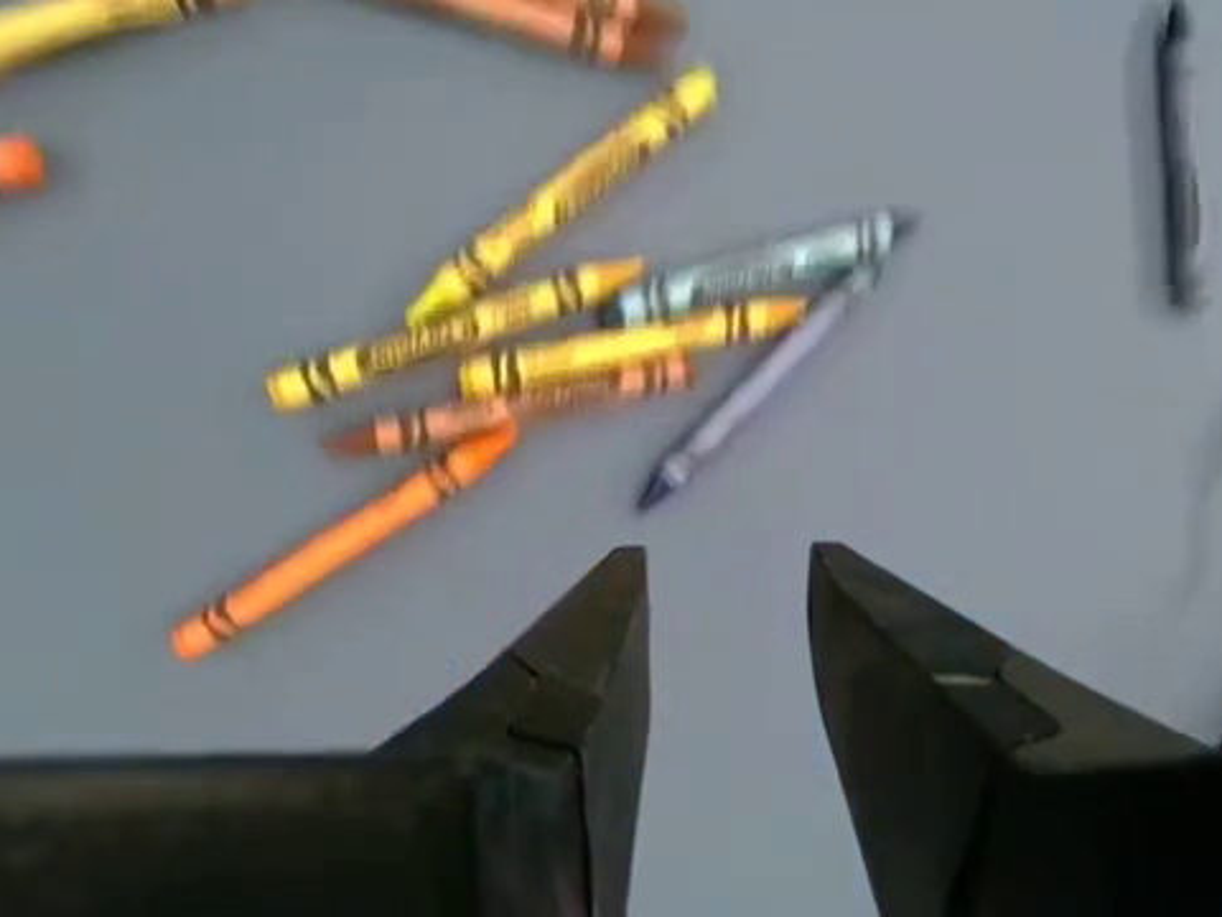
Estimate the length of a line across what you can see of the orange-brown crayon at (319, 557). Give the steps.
True size ≈ 9.4 cm
Edge pixels: (175, 652), (516, 429)
Size in the image = √((516 - 175)² + (652 - 429)²) = 407 px
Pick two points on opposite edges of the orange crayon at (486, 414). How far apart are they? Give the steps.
True size ≈ 9.1 cm
Edge pixels: (327, 448), (691, 371)
Size in the image = √((691 - 327)² + (448 - 371)²) = 372 px
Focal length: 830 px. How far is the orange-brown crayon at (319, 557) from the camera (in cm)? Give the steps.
Depth = focal length · true size / size in the image = 830 · 9.4 / 407 = 19.2 cm
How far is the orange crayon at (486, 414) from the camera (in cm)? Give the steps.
Depth = focal length · true size / size in the image = 830 · 9.1 / 372 = 20.3 cm
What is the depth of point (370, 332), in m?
0.193
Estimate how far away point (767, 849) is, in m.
0.259
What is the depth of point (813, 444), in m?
0.234
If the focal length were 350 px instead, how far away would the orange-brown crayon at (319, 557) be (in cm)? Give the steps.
Depth = focal length · true size / size in the image = 350 · 9.4 / 407 = 8.1 cm
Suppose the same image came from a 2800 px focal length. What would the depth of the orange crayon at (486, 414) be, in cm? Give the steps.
Depth = focal length · true size / size in the image = 2800 · 9.1 / 372 = 68.5 cm
